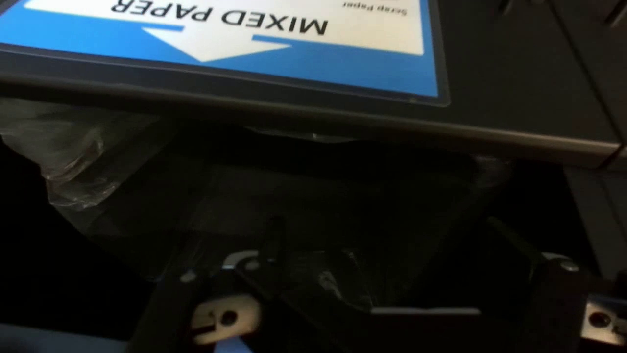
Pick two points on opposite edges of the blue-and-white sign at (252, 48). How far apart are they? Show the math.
Physical span ≈ 23.9 cm
Edge pixels: (38, 48), (433, 48)
Span in the image = 433 - 38 = 395 px
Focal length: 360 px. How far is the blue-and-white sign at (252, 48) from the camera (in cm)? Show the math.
Depth = focal length × physical span / span in the image = 360 × 23.9 / 395 = 21.8 cm
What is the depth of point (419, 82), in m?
0.211
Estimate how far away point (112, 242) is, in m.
0.423
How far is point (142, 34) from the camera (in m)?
0.223
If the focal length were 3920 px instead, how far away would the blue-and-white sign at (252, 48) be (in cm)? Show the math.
Depth = focal length × physical span / span in the image = 3920 × 23.9 / 395 = 237.2 cm
